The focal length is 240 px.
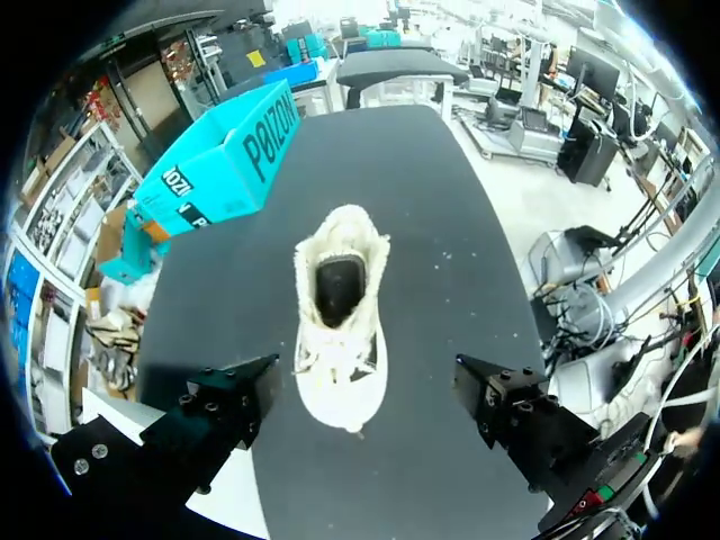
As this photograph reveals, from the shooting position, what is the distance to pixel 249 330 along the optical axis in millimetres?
294

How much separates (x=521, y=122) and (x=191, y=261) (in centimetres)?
211.4

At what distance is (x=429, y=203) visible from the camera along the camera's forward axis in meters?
0.361

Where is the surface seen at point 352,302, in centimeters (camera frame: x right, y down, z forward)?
(-1.3, 2.4, 22.1)

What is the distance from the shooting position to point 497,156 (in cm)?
151.3

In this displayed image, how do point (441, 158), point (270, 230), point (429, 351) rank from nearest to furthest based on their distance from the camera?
1. point (429, 351)
2. point (270, 230)
3. point (441, 158)

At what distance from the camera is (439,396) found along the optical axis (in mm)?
230

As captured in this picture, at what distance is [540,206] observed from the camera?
1238 millimetres

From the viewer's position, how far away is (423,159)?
422 mm

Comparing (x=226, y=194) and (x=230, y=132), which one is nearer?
(x=226, y=194)

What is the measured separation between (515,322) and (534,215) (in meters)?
1.367

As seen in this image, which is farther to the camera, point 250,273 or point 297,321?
point 250,273

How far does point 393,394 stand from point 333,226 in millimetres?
216

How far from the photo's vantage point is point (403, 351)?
10.21 inches

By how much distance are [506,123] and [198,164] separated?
7.860 ft

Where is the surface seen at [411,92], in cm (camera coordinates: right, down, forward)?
(51.4, -213.9, 212.9)

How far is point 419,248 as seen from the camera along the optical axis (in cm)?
32.2

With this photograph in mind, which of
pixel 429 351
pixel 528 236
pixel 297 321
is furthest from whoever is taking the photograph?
pixel 528 236

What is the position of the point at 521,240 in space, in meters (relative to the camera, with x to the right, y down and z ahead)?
(0.866, -0.204, 1.124)

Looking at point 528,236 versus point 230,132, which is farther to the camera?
point 528,236

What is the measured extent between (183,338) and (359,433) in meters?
0.313

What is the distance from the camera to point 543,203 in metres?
1.252

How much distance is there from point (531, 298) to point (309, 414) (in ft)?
3.374
